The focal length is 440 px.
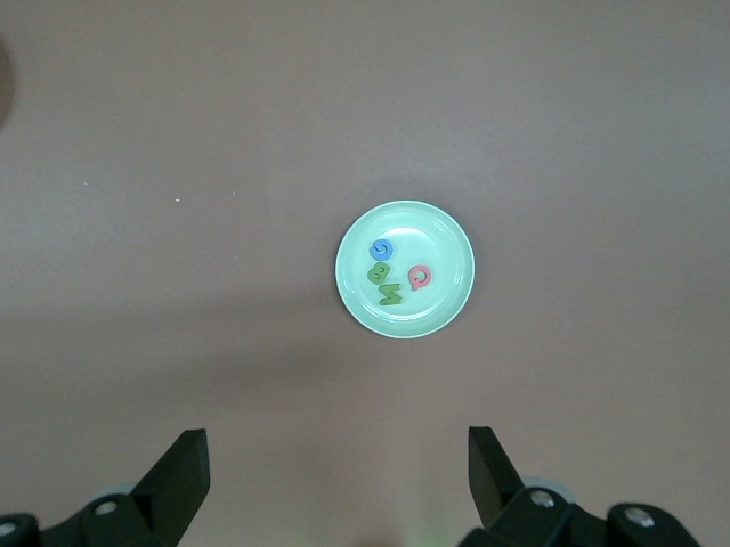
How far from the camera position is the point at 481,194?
636mm

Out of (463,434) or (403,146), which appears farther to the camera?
(463,434)

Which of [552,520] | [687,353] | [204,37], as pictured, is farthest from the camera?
[687,353]

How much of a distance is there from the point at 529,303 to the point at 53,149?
727 millimetres

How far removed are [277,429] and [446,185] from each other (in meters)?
0.448

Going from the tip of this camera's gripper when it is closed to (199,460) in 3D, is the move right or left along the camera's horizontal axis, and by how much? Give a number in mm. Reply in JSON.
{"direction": "left", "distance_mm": 43}

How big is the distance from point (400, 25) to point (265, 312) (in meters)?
0.451

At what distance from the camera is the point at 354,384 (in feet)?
2.206

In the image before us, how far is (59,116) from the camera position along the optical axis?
61.9 centimetres

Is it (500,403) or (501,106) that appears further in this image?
(500,403)

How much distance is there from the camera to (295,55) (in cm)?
61.0

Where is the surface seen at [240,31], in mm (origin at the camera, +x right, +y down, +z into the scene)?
(-177, -338, 606)

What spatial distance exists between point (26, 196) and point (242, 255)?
1.057 feet

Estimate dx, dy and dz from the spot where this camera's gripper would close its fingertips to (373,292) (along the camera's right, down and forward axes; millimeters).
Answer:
(19, -35, 487)

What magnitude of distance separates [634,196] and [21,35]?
0.893 meters

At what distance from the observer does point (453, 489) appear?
2.275ft

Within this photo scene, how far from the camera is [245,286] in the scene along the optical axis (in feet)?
2.141

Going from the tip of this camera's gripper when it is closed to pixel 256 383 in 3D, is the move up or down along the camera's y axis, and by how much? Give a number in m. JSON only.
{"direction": "down", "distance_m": 0.105}

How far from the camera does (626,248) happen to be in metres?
0.647

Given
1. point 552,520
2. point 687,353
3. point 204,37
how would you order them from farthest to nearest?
point 687,353
point 204,37
point 552,520

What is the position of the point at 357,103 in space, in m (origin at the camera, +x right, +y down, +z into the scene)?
(-0.014, -0.242, 0.619)

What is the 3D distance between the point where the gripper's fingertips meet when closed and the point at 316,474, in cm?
58.8

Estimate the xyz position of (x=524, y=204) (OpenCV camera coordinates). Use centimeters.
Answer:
(22.6, -10.3, 63.8)

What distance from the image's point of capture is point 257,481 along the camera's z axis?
0.691m

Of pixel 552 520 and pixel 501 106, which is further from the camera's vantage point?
pixel 501 106

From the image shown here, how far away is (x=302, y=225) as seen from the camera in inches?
25.26

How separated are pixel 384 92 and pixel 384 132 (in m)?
0.055
